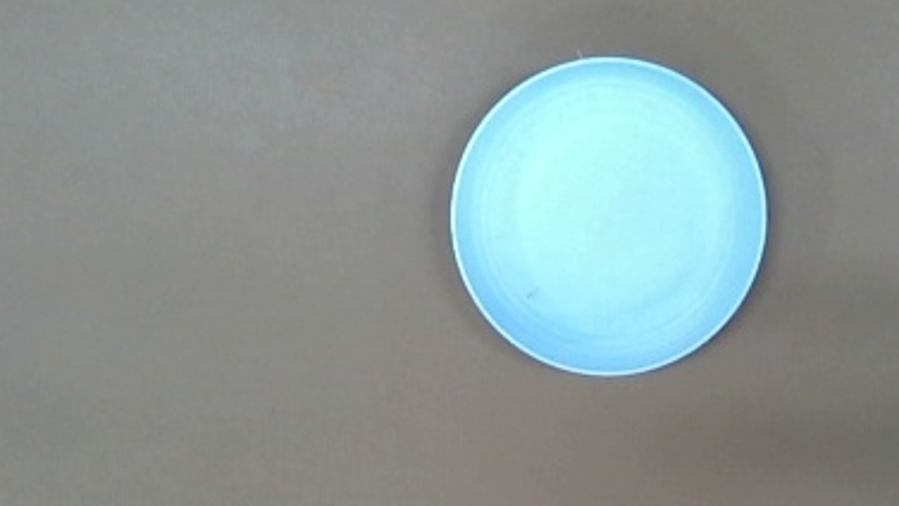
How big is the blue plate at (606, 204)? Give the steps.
Actual span ≈ 19.8 cm
Edges: (609, 58), (609, 373)
Span in the image = 373 - 58 = 315 px
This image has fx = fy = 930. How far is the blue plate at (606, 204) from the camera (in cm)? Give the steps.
Depth = focal length × actual span / span in the image = 930 × 19.8 / 315 = 58.5 cm
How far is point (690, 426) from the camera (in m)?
0.63
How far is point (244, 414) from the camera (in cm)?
63.9
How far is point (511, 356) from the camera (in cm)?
62.6
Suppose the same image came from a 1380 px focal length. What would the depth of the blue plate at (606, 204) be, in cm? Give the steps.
Depth = focal length × actual span / span in the image = 1380 × 19.8 / 315 = 86.7 cm
